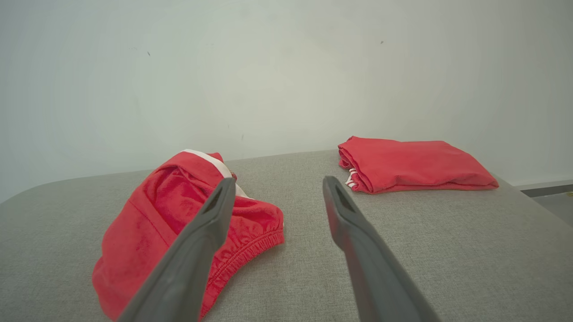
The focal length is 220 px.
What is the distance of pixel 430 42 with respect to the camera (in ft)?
1.692

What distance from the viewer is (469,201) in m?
0.293

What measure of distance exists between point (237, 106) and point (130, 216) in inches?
17.78

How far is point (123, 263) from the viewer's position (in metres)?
0.185

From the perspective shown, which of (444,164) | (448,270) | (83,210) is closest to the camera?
(448,270)

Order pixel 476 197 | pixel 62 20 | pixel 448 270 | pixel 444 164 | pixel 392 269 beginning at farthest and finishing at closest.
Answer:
pixel 62 20 → pixel 444 164 → pixel 476 197 → pixel 448 270 → pixel 392 269

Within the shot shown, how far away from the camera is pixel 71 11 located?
18.98 inches

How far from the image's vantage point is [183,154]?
0.247 meters

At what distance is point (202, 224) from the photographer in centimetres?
8.0

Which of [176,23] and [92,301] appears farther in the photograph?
[176,23]

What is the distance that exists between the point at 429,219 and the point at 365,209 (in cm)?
7.6

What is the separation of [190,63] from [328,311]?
601mm

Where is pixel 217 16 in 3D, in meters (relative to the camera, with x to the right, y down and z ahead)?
(-0.162, -0.368, 0.493)

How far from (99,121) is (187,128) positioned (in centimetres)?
25.5

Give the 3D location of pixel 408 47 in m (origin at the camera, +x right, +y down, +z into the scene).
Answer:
(0.293, -0.314, 0.522)

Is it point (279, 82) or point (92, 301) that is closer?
point (92, 301)

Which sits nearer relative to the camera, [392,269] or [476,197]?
[392,269]

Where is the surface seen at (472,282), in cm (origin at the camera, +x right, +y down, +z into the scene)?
(17.7, 10.2, 20.1)

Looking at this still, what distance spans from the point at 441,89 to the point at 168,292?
2.362ft

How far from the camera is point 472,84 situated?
0.559 meters

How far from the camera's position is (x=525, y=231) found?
9.56 inches

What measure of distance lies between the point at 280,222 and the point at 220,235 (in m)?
0.160

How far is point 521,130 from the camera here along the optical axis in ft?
2.005
